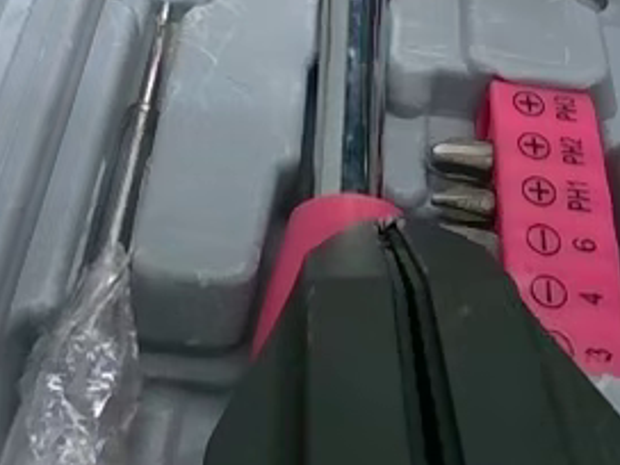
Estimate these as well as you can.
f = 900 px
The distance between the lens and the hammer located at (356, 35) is 14 centimeters.
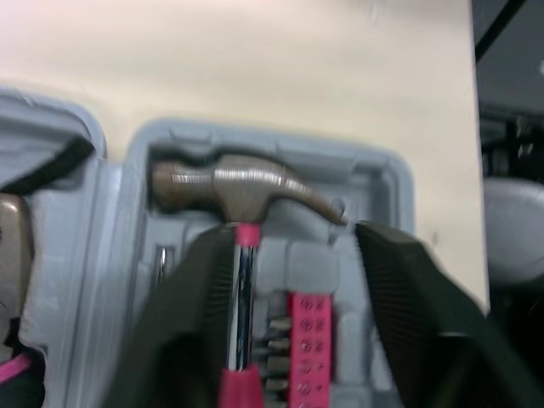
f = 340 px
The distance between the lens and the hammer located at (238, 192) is 13 centimeters.
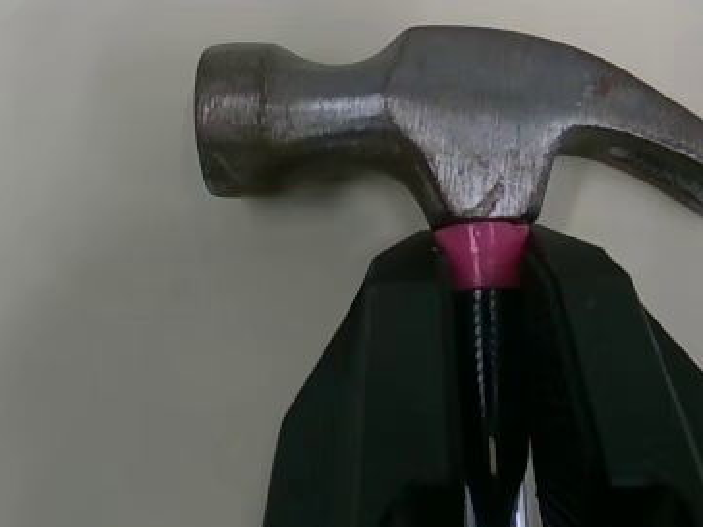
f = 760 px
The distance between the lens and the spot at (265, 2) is 11 centimeters.
